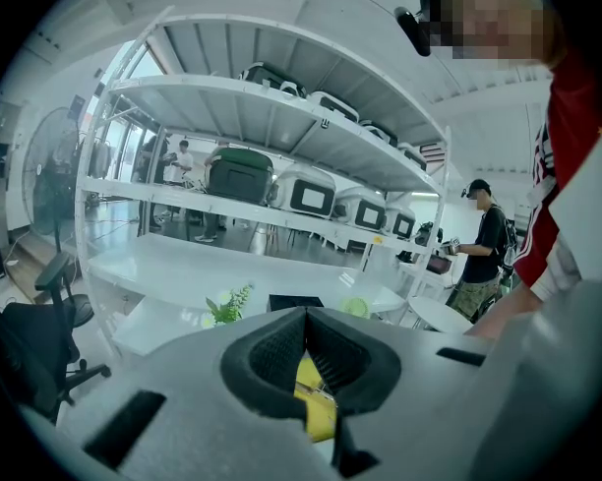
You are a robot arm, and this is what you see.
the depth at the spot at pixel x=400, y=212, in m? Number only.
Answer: 0.866
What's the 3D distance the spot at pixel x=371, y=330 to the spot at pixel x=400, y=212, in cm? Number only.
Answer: 103.7
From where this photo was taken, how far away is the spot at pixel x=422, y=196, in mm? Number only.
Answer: 3930
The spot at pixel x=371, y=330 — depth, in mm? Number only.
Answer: 72
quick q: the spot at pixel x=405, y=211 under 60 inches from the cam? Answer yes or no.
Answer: Yes.
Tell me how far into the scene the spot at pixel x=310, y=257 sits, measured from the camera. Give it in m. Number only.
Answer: 2.997
